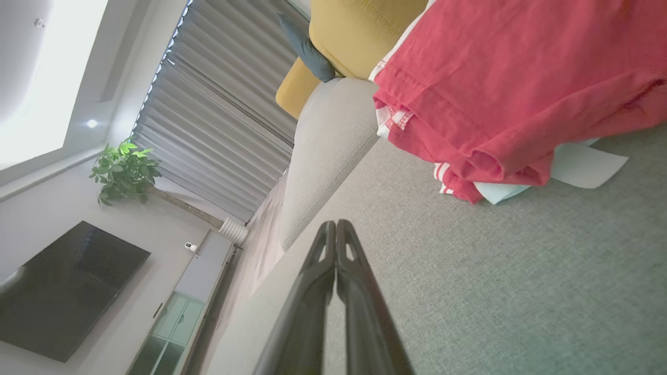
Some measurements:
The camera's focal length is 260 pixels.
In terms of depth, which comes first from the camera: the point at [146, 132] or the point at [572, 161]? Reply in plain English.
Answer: The point at [572, 161] is the nearer one.
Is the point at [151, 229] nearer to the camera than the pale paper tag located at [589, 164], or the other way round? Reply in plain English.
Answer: Closer: the pale paper tag located at [589, 164]
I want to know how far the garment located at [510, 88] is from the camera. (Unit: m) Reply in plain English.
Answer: Approximately 0.14 m.
